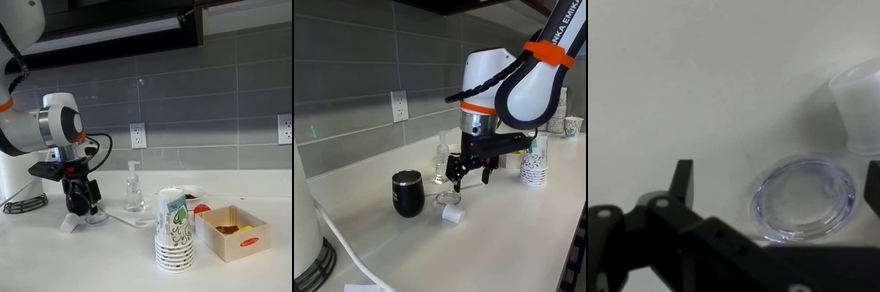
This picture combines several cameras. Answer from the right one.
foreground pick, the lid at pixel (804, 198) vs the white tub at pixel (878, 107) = white tub
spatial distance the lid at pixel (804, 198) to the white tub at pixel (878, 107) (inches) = 4.1
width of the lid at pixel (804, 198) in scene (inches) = 3.4
